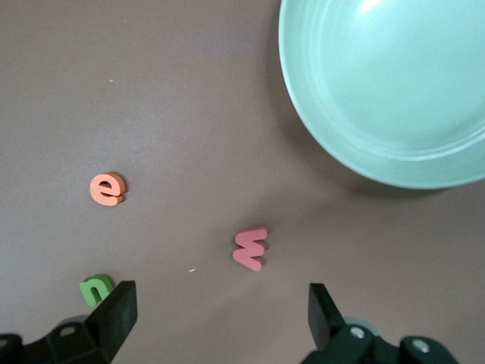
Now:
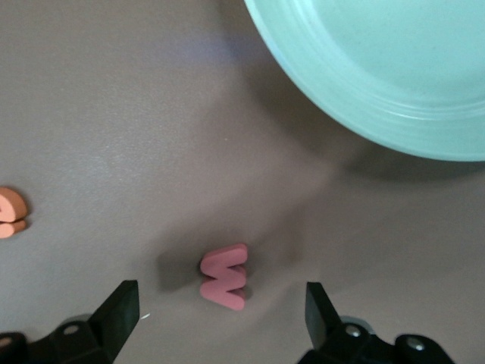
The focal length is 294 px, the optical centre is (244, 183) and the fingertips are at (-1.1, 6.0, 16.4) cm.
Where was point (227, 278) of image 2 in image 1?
[252, 248]
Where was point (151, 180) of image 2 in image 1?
[209, 179]
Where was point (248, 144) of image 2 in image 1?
[275, 162]
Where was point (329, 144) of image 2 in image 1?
[332, 168]
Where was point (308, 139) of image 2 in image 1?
[317, 163]
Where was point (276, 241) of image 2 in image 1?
[287, 227]
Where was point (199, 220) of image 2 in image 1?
[238, 208]
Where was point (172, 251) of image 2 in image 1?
[217, 226]
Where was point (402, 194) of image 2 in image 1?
[381, 206]
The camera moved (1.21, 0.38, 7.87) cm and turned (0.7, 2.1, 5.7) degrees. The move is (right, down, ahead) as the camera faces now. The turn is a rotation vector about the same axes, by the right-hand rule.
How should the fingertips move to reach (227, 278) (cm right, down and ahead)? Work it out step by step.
Same point in image 1: (252, 248)
Lens distortion: small
Corrected for the turn = (252, 248) rotated by (-0.7, -2.1, -5.7) degrees = (248, 251)
Disparity in y = 251 − 278 = -27 px
Pixels from centre = 251 − 183 = 68 px
Depth = (focal length × move down − pixels from centre × move ahead) / disparity = (294 × 0.38 − 68 × 7.87) / (-27) = (111.72 − 535.16) / (-27) = -423.44 / (-27) = 15.7 cm
Right of the camera = (x − centre x) × depth / focal length = (227 − 244) × 15.7 / 294 = -0.9 cm
Down from the camera = (y − centre y) × depth / focal length = (278 − 183) × 15.7 / 294 = 5.1 cm
Offset = (right, down, depth) − fingertips = (-0.9, 5.1, 15.7) − (-1.1, 6.0, 16.4) = (0.2, -0.9, -0.7) cm
If I closed now, would that point be between the fingertips? yes
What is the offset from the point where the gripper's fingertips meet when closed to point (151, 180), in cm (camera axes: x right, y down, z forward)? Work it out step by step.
Same point in image 1: (209, 179)
Lens distortion: small
Corrected for the turn = (209, 179) rotated by (-0.7, -2.1, -5.7) degrees = (198, 187)
Disparity in x = 198 − 151 = 47 px
Pixels from centre = 198 − 244 = -46 px
Depth = (focal length × move right − pixels from centre × move ahead) / disparity = (294 × 1.21 − (-46) × 7.87) / 47 = (355.74 − (-362.02)) / 47 = 717.76 / 47 = 15.3 cm
Right of the camera = (x − centre x) × depth / focal length = (151 − 244) × 15.3 / 294 = -4.8 cm
Down from the camera = (y − centre y) × depth / focal length = (180 − 183) × 15.3 / 294 = -0.2 cm
Offset = (right, down, depth) − fingertips = (-4.8, -0.2, 15.3) − (-1.1, 6.0, 16.4) = (-3.7, -6.2, -1.1) cm
If I closed now, would that point be between the fingertips? no
